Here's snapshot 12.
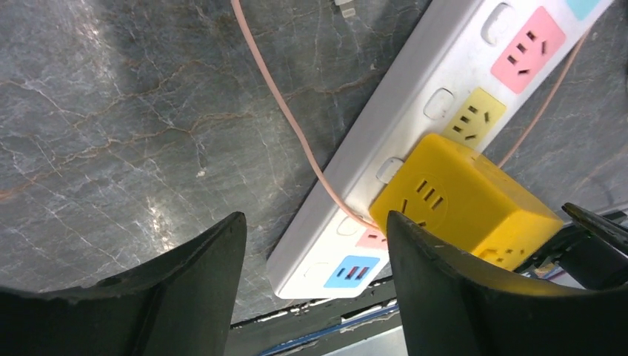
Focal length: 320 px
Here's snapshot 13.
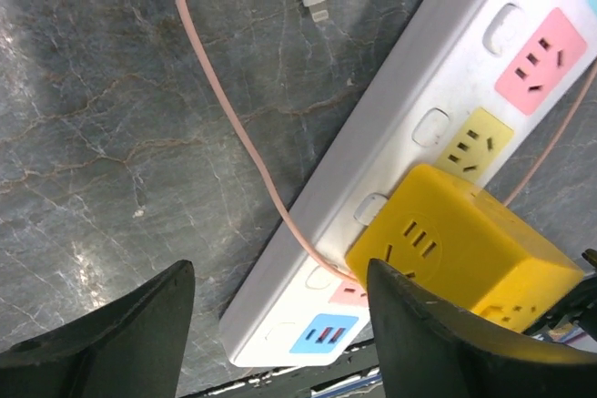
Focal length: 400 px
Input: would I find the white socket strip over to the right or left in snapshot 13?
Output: right
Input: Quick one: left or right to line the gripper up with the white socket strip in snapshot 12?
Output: right
